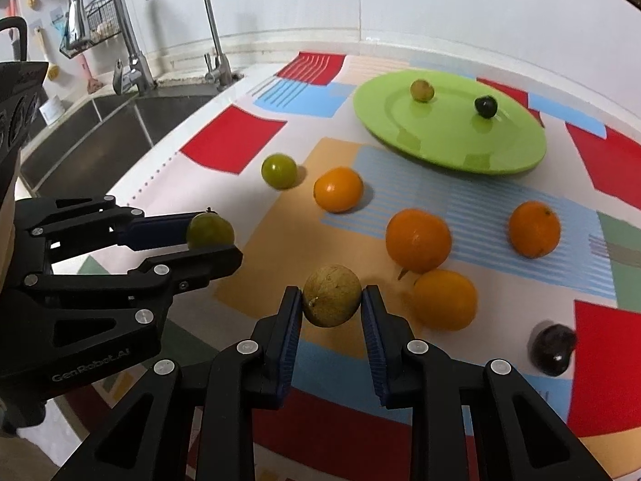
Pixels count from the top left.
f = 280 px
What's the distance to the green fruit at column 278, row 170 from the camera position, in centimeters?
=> I'd say 21.4 cm.
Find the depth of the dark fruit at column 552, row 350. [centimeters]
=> Approximately 10.5 cm.
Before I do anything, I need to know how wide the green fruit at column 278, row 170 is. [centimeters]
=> I'd put it at 2.9 cm.
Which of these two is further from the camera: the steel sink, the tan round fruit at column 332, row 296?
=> Looks like the steel sink.
